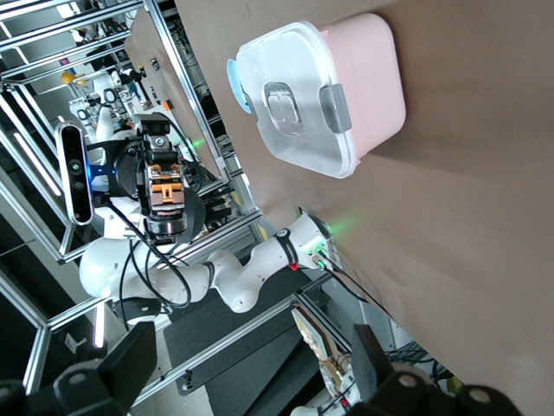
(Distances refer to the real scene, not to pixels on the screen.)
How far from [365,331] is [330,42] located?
15.78 inches

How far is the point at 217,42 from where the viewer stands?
3.816ft

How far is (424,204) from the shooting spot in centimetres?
62.0

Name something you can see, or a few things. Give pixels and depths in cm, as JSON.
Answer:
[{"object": "held switch", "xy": [165, 193], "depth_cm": 29.4}]

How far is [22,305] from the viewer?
4.807 ft

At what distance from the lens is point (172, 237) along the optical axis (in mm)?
310

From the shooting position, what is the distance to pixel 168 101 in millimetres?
2882

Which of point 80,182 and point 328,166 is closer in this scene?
point 80,182

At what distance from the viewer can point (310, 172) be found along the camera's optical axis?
100.7 cm

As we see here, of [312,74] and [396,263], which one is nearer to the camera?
[312,74]

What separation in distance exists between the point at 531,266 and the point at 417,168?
224 mm

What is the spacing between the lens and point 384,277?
2.951 feet

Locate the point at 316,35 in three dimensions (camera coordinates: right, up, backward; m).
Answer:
(0.047, 0.223, -0.426)

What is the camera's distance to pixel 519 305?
529 mm

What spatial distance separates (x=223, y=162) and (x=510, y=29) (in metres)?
2.081

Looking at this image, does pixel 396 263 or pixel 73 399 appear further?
pixel 396 263

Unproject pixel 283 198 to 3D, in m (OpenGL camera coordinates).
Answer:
(0.017, 0.046, -1.349)

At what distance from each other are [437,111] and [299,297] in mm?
1748
